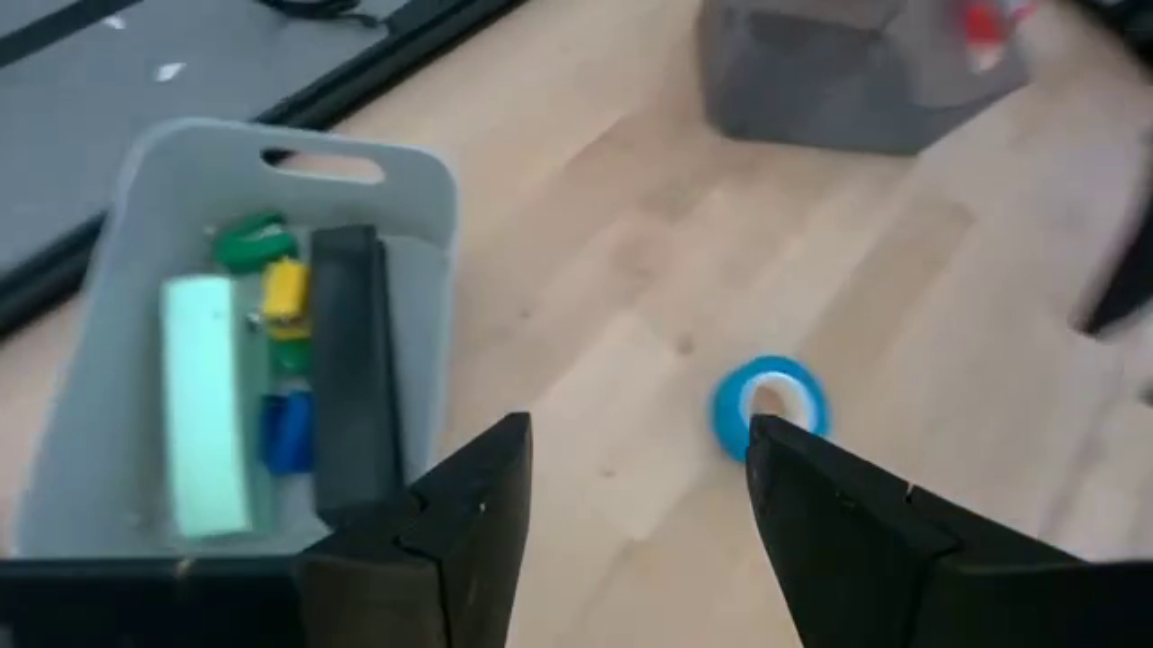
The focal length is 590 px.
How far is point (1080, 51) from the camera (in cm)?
52.1
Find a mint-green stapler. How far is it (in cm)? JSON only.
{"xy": [200, 405], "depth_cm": 24.5}
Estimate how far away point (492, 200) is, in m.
0.361
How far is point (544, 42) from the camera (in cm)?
40.8
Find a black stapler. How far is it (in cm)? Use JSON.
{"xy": [354, 389], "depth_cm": 25.1}
